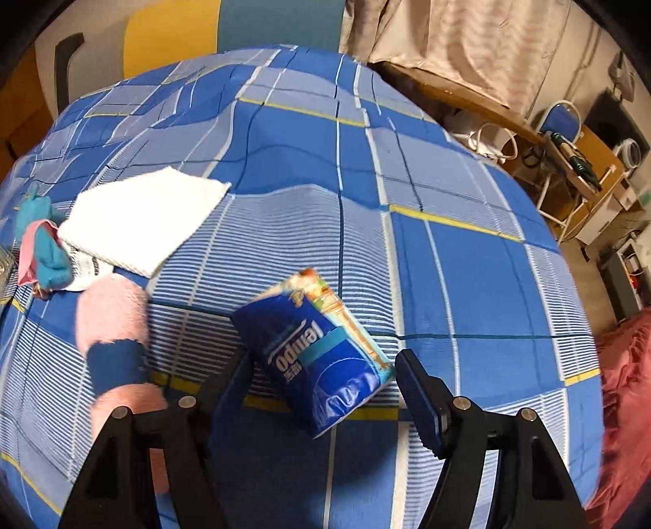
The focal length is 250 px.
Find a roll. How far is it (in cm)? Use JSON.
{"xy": [114, 322], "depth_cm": 9.3}
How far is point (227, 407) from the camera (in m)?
0.078
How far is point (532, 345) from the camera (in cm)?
14.8
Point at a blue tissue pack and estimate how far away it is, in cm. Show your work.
Pixel: (317, 346)
Edges: (271, 379), (353, 317)
Apparent span = √((353 - 271)² + (379 - 317)²) = 103 px
Actual span ≈ 5.0 cm
Depth = focal length × actual span / apparent span = 250 × 5.0 / 103 = 12.1 cm
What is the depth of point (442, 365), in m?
0.136
